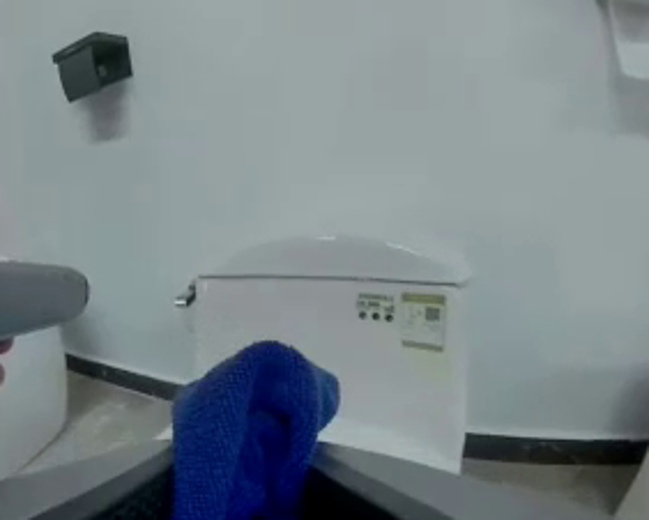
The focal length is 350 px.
* **d(the point at (558, 222), the toilet tank at (348, 325)):** 47.2 cm
* **the toilet tank at (348, 325) camera range:** 44.9 cm
* **depth to the point at (270, 182):** 72.4 cm
